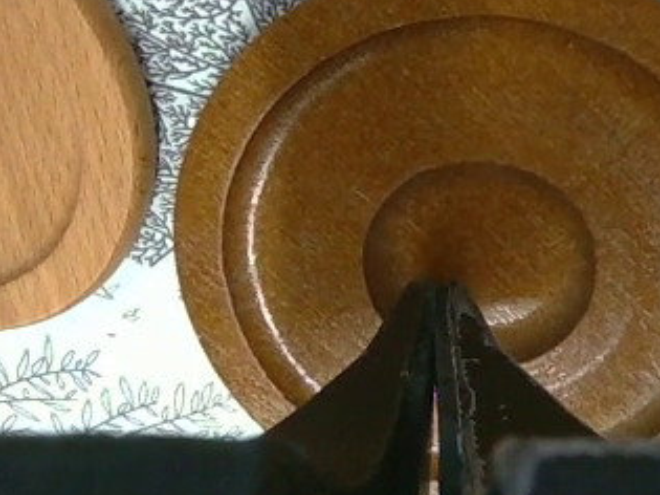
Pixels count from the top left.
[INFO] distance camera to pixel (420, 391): 95 mm
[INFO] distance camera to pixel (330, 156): 141 mm
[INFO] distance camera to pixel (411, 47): 129 mm
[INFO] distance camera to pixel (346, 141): 139 mm
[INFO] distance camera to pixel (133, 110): 145 mm
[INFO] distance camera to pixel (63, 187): 156 mm
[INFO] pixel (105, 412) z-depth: 188 mm
